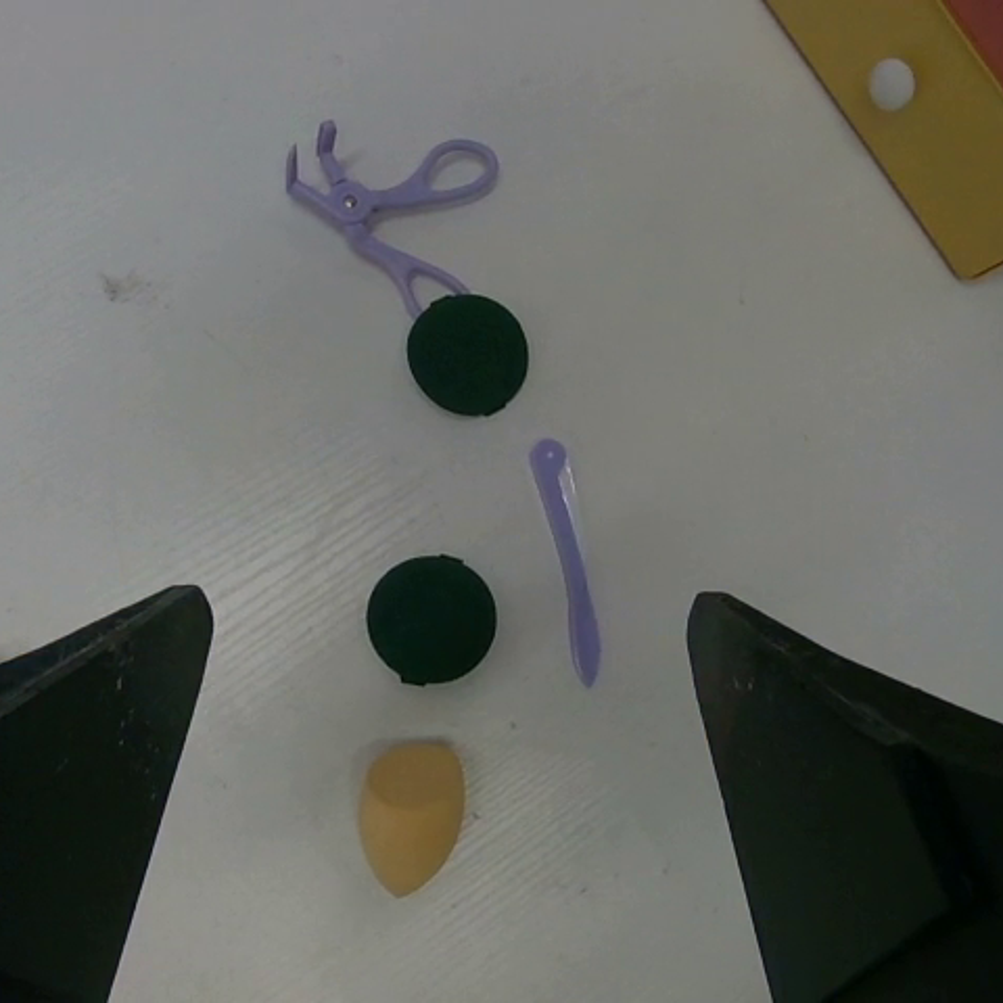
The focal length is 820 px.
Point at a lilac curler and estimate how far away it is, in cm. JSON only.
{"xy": [550, 460], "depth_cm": 34.9}
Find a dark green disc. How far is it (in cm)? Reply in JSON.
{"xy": [429, 611], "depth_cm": 33.3}
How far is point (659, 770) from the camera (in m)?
0.341
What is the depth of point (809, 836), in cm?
9.8
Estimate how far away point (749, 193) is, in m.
0.375
